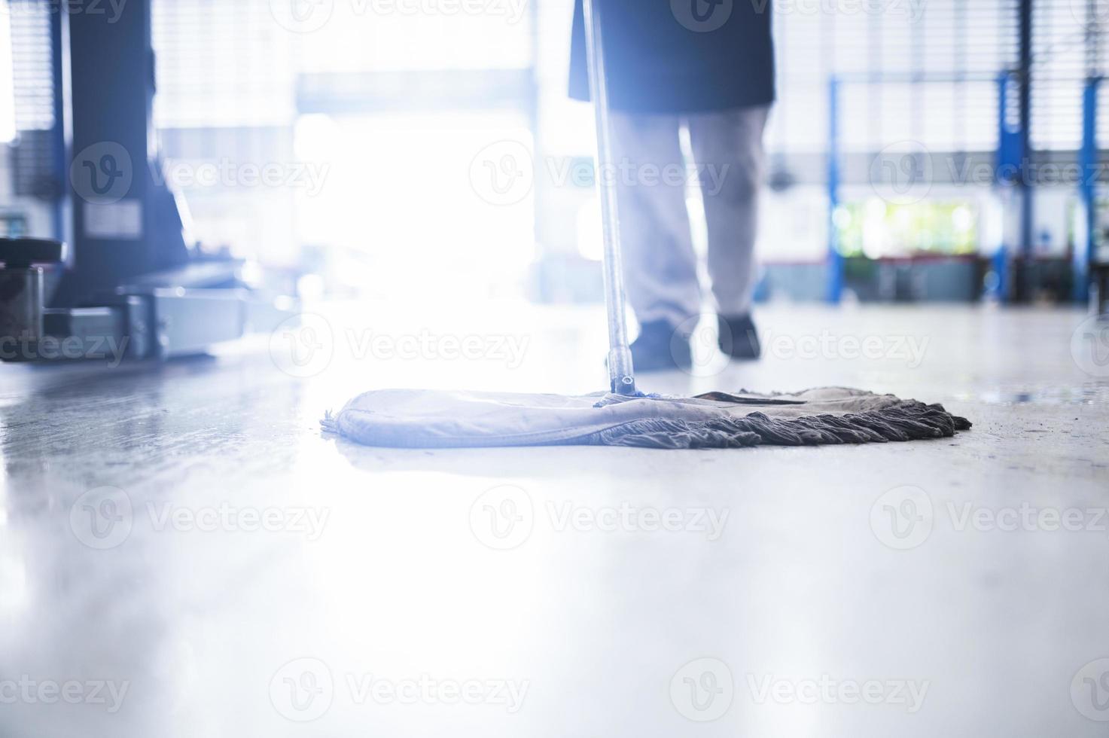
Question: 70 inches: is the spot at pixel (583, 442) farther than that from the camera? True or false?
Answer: false

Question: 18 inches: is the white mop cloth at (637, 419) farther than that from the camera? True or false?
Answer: true

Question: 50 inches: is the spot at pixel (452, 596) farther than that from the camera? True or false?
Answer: false

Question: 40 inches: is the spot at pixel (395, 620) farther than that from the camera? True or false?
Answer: false

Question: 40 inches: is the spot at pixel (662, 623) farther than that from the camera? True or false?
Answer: false

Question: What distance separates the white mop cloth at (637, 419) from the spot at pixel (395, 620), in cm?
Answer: 40.9 centimeters

